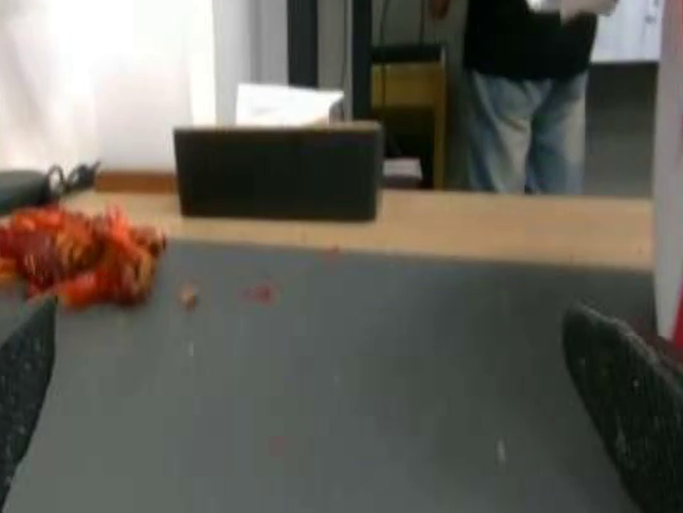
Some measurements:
Q: For this image, determine the depth of the spot at <211, 97>.
A: 0.833 meters
Q: For this image, determine the depth of the spot at <171, 16>.
A: 0.800 meters
Q: For this image, determine the depth of the spot at <605, 133>.
A: 2.456 meters
Q: For this image, determine the depth of the spot at <249, 311>.
A: 0.463 meters
